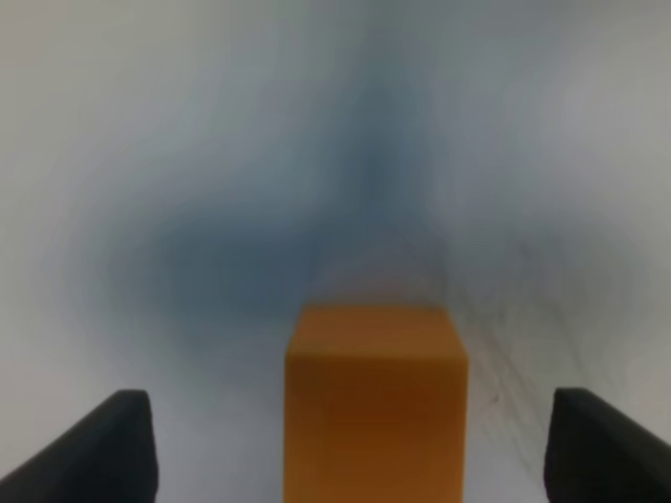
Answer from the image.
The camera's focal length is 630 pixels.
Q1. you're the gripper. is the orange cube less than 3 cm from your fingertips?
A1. yes

